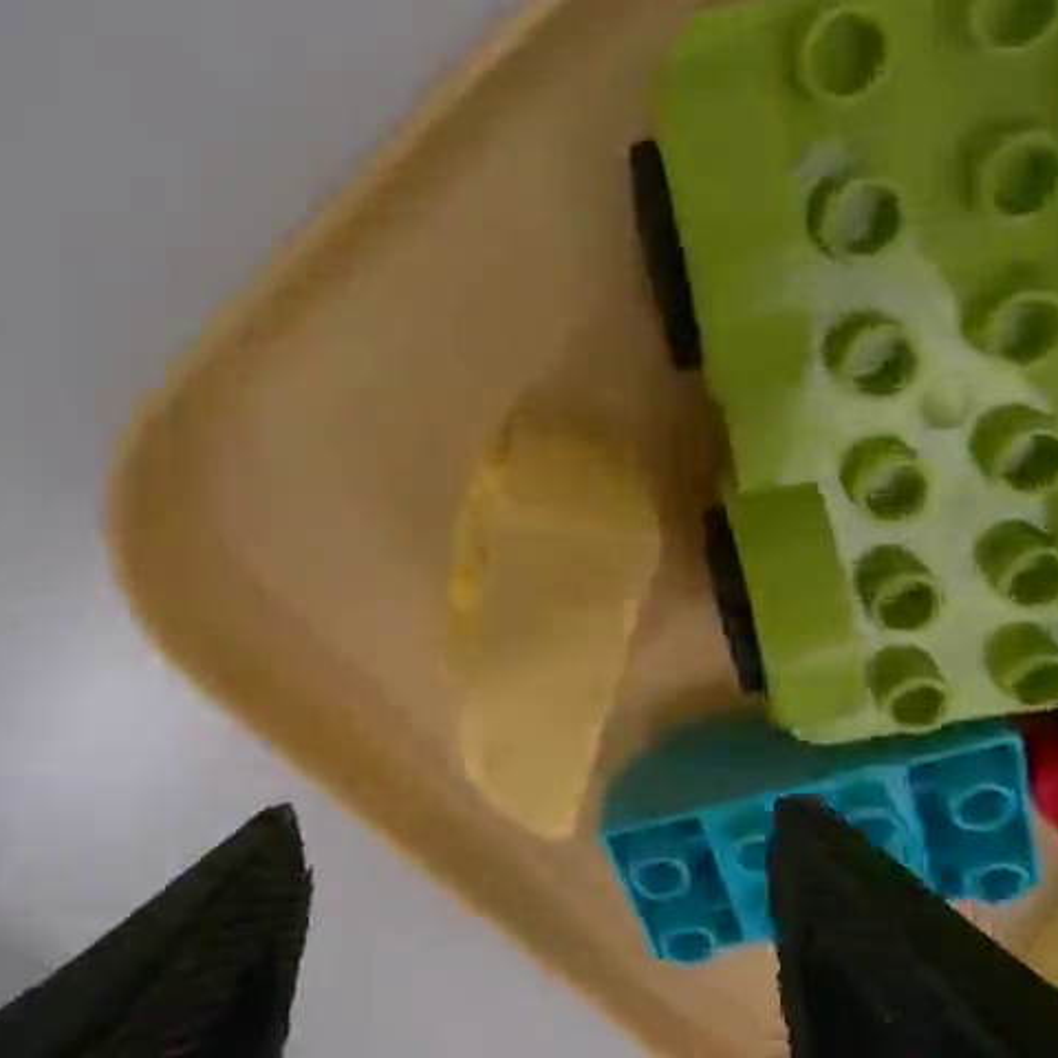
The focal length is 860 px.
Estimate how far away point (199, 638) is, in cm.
13.4
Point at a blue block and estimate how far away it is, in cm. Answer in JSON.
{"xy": [717, 862], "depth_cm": 13.9}
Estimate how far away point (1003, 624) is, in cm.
11.2
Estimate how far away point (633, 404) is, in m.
0.122
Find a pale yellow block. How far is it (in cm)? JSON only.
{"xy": [563, 618], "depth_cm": 10.7}
